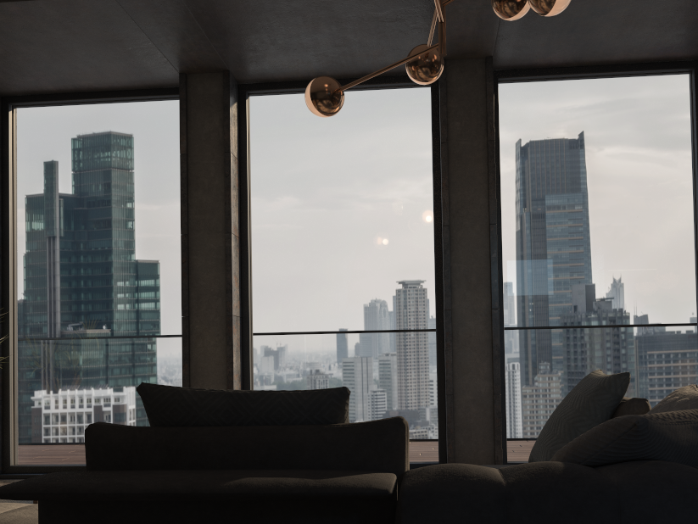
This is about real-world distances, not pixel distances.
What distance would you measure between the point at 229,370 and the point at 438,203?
1981 mm

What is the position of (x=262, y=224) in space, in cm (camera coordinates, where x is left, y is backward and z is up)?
(66, -583, 28)

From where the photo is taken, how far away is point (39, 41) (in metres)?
5.21

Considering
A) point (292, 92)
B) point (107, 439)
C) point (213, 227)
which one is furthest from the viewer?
point (292, 92)

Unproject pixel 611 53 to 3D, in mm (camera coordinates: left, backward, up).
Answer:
(-1867, -5483, 1473)

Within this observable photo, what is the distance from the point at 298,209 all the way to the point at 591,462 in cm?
438

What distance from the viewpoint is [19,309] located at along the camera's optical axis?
595cm

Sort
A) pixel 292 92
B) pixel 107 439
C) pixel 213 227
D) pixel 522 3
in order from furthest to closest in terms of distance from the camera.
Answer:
pixel 292 92 → pixel 213 227 → pixel 522 3 → pixel 107 439

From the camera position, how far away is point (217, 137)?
5.68 metres

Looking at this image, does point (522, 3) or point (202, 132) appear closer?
point (522, 3)

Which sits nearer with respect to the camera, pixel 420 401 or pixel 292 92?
pixel 420 401

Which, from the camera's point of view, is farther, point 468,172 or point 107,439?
point 468,172

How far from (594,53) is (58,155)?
4140 millimetres

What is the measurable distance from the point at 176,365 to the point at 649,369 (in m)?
3.54

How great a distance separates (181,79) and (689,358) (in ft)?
13.9

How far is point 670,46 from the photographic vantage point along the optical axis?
17.6 ft

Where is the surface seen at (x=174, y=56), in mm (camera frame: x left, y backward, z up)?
(1220, -5456, 1426)

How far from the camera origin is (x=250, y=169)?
5.90m

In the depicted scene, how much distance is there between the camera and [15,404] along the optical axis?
5852 mm

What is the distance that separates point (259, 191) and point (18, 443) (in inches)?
108

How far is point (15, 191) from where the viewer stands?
6.09 meters

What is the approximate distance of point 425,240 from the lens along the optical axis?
5.67 m

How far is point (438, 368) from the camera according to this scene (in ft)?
18.0
